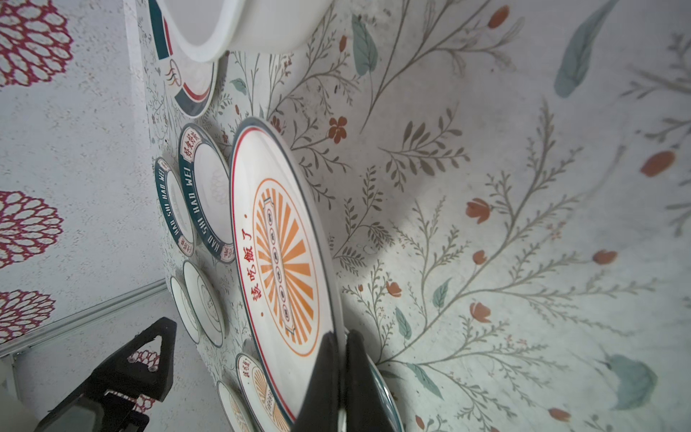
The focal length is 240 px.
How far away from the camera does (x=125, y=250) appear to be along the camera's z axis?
0.715 metres

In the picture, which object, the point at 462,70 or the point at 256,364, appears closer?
the point at 462,70

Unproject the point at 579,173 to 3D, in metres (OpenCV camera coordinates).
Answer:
(0.100, -0.015, 0.102)

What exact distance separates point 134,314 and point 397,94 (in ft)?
3.511

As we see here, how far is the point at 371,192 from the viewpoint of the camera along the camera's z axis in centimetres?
17.4

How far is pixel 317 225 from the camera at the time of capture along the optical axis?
0.294 feet

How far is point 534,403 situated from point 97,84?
2.387ft

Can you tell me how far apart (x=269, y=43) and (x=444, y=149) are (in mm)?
121

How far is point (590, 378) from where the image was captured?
11.6 cm

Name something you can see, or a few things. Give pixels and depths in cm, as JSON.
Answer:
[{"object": "orange sunburst plate", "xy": [284, 262], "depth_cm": 15.7}]

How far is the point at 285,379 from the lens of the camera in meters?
0.174

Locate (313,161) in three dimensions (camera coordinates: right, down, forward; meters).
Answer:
(-0.024, -0.040, 0.206)

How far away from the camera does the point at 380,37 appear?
5.62 inches

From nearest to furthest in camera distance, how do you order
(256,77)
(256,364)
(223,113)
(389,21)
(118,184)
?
(389,21) → (256,77) → (223,113) → (256,364) → (118,184)

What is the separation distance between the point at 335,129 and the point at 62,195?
2.279 feet

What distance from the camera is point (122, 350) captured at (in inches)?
9.28

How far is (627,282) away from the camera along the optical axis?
0.100 m

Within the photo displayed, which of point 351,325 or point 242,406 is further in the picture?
point 242,406
